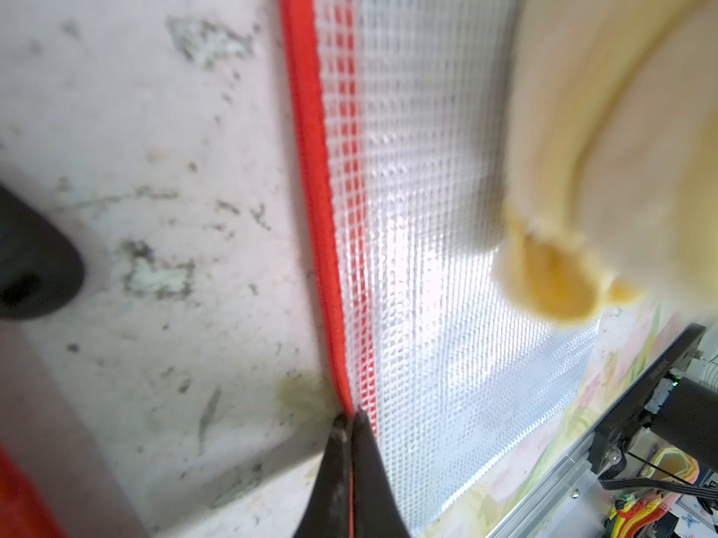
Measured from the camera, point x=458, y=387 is 11.9 centimeters away.
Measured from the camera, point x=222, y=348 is 6.4 centimeters away.
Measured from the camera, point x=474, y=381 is 12.3 centimeters away.
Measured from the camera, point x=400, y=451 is 11.4 centimeters away.
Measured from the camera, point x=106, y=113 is 4.2 centimeters away.
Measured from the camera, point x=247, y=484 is 8.3 centimeters away.
